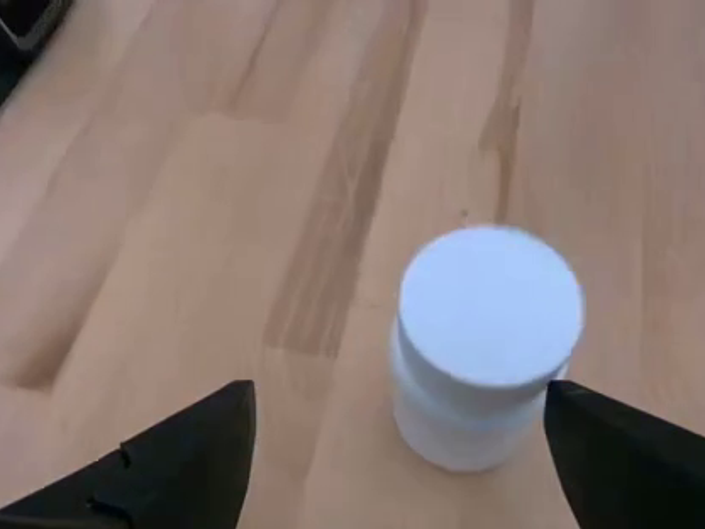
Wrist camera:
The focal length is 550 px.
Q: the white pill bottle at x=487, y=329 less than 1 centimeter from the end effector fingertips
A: nope
